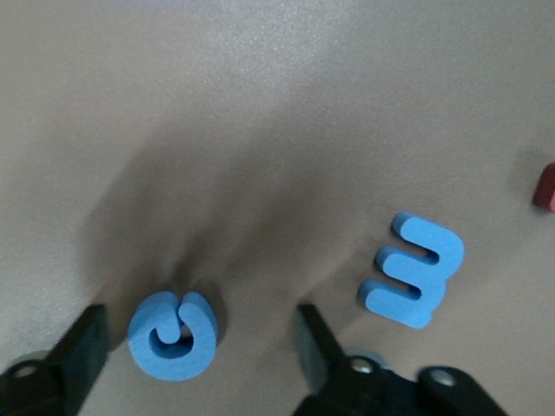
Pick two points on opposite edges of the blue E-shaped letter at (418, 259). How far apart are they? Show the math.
Actual size: about 3.6 cm
Endpoints: (390, 318), (436, 224)
Size in pixels = sqrt((436 - 390)^2 + (318 - 224)^2) = 105 px
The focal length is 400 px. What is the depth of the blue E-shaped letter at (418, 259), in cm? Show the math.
Distance = focal length * actual size / size in pixels = 400 * 3.6 / 105 = 13.7 cm
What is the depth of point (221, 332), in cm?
14.6
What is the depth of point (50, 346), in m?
0.148
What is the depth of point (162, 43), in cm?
13.0
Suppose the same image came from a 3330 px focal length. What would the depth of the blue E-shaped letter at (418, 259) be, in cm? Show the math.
Distance = focal length * actual size / size in pixels = 3330 * 3.6 / 105 = 114.2 cm
